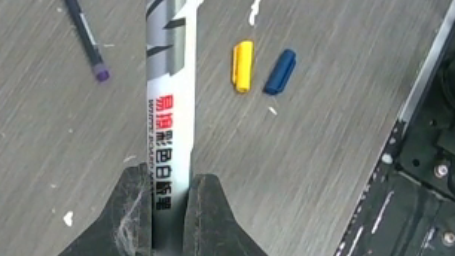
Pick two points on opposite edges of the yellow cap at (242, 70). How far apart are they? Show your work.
True size ≈ 4.3 cm
Opposite edges: (242, 42), (242, 93)
Apparent size = 93 − 42 = 51 px
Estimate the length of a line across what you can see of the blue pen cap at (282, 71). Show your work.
True size ≈ 4.2 cm
Opposite edges: (271, 94), (292, 51)
Apparent size = √((292 − 271)² + (94 − 51)²) = 48 px
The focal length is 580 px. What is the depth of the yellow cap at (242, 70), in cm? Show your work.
Depth = focal length × true size ÷ apparent size = 580 × 4.3 ÷ 51 = 48.9 cm
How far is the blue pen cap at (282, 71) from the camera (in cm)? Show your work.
Depth = focal length × true size ÷ apparent size = 580 × 4.2 ÷ 48 = 50.8 cm
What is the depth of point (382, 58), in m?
0.506
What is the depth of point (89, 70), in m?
0.469
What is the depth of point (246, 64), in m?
0.477
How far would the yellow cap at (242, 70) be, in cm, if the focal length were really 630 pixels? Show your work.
Depth = focal length × true size ÷ apparent size = 630 × 4.3 ÷ 51 = 53.1 cm
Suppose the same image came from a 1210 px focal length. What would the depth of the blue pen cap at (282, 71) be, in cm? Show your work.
Depth = focal length × true size ÷ apparent size = 1210 × 4.2 ÷ 48 = 105.9 cm
